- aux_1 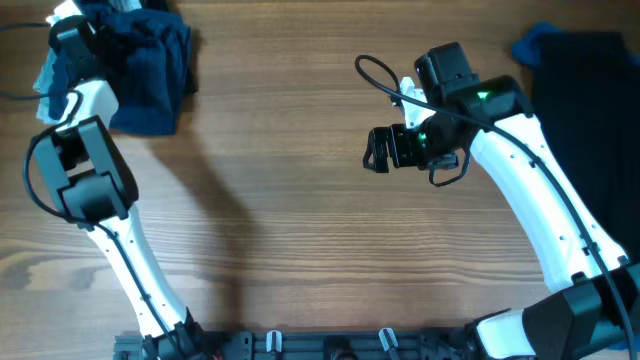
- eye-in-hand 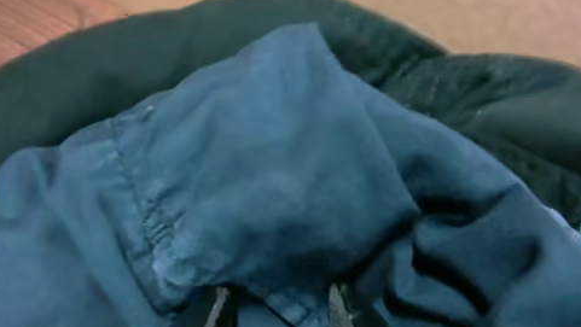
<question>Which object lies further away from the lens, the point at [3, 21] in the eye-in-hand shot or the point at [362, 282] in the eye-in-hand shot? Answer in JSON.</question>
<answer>{"result": "point at [3, 21] in the eye-in-hand shot"}</answer>
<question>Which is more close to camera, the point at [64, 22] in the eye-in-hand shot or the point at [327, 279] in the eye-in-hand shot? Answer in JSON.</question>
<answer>{"result": "point at [327, 279] in the eye-in-hand shot"}</answer>
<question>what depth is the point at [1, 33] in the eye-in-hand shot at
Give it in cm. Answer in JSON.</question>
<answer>{"result_cm": 19.6}</answer>
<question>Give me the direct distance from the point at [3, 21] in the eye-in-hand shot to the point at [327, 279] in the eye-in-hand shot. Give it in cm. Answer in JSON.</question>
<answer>{"result_cm": 21.7}</answer>
